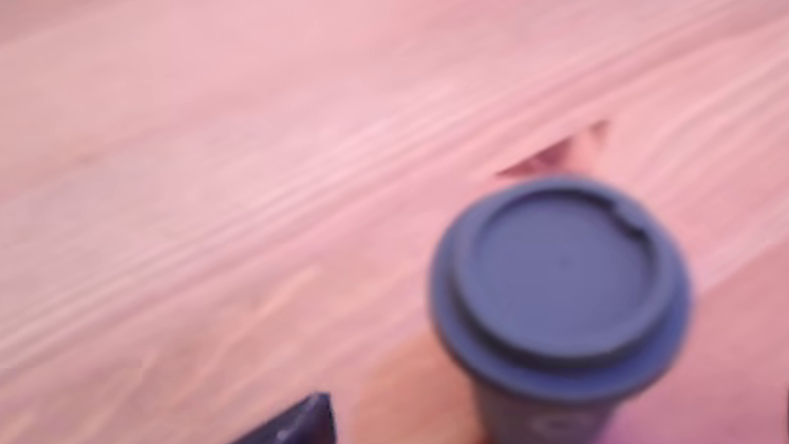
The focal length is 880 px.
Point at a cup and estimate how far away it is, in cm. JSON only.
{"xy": [558, 279], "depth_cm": 11.6}
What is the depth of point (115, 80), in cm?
19.2
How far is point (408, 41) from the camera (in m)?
0.206
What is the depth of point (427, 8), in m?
0.214
